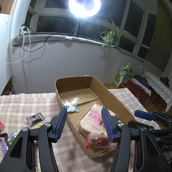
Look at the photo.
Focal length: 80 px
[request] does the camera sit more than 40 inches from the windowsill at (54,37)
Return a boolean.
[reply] False
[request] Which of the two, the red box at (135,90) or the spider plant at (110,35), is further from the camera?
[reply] The red box.
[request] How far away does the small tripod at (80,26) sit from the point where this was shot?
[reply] 21.1 inches.
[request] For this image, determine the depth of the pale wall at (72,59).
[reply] 24.8 inches.
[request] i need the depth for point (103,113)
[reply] 4.4 inches.
